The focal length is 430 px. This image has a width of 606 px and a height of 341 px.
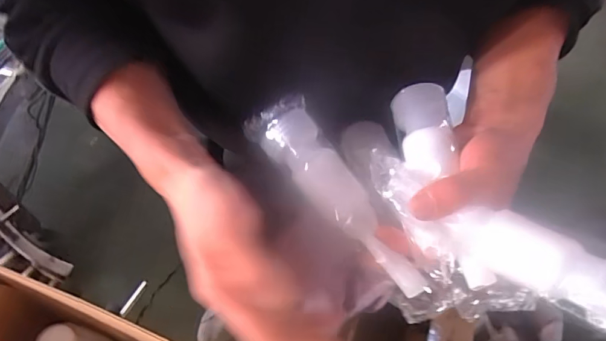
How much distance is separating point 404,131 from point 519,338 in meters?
1.078

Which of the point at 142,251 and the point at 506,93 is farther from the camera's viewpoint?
the point at 142,251

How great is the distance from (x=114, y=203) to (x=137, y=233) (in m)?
0.139

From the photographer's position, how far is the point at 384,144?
394mm

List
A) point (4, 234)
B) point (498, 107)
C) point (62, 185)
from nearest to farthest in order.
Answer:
1. point (498, 107)
2. point (4, 234)
3. point (62, 185)

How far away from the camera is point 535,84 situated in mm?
344

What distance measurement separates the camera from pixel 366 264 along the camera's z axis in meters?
0.351

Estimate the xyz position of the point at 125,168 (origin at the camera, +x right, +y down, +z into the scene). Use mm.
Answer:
(-681, -6, 1629)

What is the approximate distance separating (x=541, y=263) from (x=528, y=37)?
0.209 metres

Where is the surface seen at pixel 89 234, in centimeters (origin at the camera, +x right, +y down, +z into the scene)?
(-75.0, 22.3, 149.0)

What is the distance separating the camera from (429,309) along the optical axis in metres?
0.308

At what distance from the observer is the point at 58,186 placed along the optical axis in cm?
143.5

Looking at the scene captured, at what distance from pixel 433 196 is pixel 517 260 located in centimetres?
6.2

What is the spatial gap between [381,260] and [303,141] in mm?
108

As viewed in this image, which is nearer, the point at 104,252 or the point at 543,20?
the point at 543,20

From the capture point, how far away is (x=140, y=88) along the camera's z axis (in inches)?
12.90

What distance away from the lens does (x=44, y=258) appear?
37.99 inches

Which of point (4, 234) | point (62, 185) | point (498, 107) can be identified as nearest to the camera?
point (498, 107)

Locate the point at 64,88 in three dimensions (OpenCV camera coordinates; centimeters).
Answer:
(-19.2, -6.6, 34.3)

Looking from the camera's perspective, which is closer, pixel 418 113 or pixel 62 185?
pixel 418 113

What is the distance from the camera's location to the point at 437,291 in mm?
309

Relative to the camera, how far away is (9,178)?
51.71 inches

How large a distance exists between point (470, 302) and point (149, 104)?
27.9 centimetres
